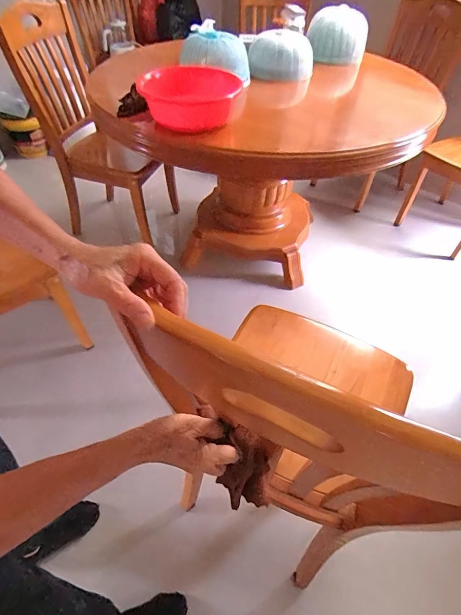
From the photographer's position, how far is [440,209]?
2.035 m

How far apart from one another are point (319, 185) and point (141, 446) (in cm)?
196.4

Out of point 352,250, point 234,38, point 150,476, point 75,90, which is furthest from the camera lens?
point 352,250

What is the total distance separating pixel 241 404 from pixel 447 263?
183.8 cm

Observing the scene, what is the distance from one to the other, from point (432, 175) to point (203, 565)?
7.292 feet

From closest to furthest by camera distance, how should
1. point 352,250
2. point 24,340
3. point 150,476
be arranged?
point 150,476, point 24,340, point 352,250

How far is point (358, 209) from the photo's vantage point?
78.42 inches

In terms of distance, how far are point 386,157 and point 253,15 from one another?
1.700m

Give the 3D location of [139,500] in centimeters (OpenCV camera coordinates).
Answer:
(-26.1, 55.4, 100.1)

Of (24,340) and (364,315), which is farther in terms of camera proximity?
(364,315)

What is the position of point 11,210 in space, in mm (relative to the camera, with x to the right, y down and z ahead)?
(-210, -93, 334)

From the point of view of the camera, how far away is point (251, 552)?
909mm

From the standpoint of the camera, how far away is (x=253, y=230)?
5.102 feet

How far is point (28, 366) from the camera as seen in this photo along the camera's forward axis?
1.290 metres

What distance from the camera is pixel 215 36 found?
109.9 centimetres

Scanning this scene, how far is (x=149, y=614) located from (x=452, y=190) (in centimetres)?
234.4

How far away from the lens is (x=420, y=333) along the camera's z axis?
1939 millimetres

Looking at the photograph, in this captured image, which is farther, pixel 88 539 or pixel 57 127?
pixel 57 127

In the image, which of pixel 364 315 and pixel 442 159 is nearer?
pixel 442 159

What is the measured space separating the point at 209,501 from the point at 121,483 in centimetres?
26.2

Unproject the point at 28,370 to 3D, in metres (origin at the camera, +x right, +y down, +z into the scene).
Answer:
(-0.743, 0.231, 1.280)

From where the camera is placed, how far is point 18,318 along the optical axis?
1.387 meters

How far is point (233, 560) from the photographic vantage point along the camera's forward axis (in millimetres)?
898
